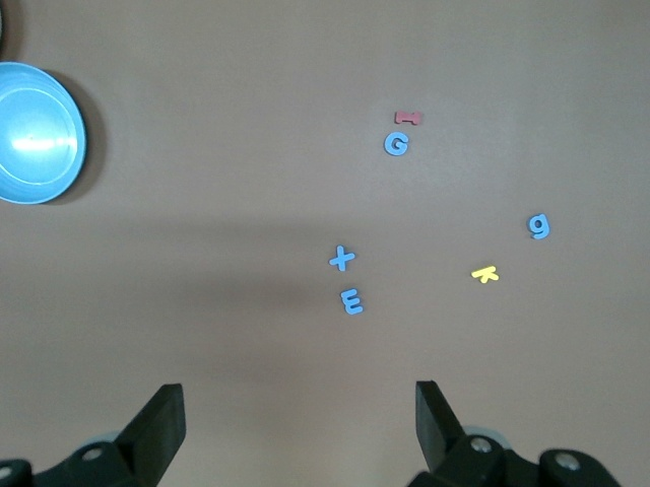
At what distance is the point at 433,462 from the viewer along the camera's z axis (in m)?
0.127

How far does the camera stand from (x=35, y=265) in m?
0.618

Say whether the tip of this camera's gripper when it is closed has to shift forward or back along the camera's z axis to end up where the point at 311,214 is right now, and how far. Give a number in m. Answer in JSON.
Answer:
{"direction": "forward", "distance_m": 0.407}

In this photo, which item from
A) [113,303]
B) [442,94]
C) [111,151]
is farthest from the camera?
[113,303]

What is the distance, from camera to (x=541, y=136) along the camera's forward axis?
530 millimetres

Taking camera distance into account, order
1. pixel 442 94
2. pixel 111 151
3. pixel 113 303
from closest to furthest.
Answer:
pixel 442 94 < pixel 111 151 < pixel 113 303

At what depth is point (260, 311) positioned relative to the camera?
600 mm

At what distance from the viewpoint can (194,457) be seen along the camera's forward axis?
648 millimetres

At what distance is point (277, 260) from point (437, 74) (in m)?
0.342

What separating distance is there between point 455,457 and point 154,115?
0.595 meters

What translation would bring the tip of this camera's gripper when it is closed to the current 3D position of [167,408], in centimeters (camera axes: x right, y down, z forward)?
(-4.4, -0.4, -3.1)

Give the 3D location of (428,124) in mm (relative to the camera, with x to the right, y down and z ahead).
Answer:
(139, -167, 540)

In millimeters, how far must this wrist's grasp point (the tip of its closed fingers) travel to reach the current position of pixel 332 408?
493

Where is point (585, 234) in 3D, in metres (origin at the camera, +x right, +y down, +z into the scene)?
(0.361, -0.014, 0.545)

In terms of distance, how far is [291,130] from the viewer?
555mm

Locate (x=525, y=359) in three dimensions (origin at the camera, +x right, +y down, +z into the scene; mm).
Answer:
(294, 170, 579)

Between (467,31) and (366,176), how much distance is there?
23.1cm

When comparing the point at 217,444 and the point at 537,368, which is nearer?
the point at 537,368

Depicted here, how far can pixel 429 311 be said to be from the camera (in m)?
0.579

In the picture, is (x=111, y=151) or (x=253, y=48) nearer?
(x=253, y=48)

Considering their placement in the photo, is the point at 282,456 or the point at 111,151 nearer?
the point at 111,151

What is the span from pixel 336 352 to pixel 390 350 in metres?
0.082

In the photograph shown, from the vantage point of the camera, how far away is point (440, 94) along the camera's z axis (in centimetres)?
53.3

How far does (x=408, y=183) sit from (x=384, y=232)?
0.078 meters

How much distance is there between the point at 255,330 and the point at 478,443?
1.738 feet

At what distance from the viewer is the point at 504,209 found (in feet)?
1.802

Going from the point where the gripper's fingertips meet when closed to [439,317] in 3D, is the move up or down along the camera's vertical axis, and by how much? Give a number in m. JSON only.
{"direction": "down", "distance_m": 0.047}
